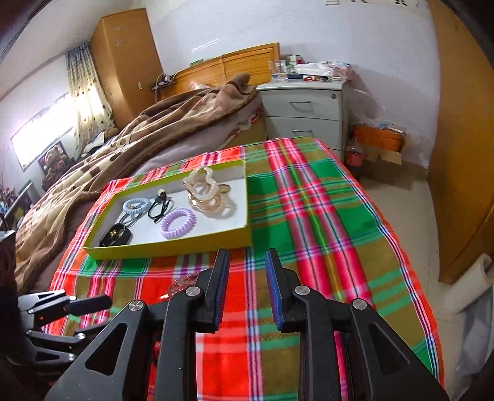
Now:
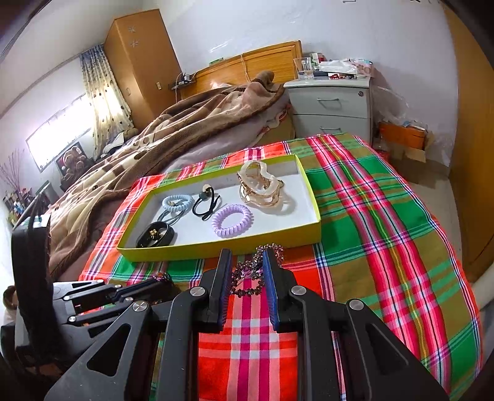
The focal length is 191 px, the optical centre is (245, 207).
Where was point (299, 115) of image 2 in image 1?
[271, 118]
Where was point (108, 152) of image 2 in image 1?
[88, 152]
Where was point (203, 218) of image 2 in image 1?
[155, 221]
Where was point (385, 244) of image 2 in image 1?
[320, 250]
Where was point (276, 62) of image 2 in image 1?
[255, 64]
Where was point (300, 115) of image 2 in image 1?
[272, 117]
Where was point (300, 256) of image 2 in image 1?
[232, 259]
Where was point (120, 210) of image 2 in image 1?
[91, 212]
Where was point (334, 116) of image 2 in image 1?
[306, 118]
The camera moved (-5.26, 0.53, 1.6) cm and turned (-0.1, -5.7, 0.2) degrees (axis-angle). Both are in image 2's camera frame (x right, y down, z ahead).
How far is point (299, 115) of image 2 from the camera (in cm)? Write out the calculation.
In image 1: (271, 118)
Lens distortion: too large to triangulate
Depth by eye ≈ 81.9 cm
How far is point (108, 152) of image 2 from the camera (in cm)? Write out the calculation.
In image 1: (88, 152)
Lens distortion: too large to triangulate
Depth by eye ≈ 182.3 cm
